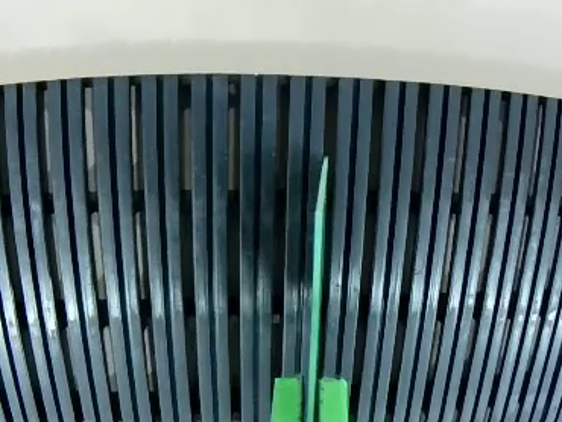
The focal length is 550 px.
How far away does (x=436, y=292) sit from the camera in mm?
197

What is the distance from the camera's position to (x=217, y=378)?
0.649 feet

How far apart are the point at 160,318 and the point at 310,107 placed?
0.091 m

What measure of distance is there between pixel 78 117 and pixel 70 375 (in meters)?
0.100

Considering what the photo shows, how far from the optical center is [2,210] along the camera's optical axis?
17.5 cm

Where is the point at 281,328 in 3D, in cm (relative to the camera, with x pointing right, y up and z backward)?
(0.0, -4.3, -19.7)

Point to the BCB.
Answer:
(316, 298)

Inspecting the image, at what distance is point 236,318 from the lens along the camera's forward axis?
19.5cm

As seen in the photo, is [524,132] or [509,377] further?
[509,377]

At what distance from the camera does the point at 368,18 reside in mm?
191

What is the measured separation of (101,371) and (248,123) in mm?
107

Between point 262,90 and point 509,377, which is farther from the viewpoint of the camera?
point 509,377

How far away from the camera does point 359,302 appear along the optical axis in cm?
20.0

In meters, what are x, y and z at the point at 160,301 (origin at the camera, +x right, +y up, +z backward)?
(-0.043, -0.032, -0.188)

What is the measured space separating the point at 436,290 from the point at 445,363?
0.112ft

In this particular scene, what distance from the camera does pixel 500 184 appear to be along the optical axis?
0.623 ft

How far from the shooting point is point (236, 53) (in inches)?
7.49
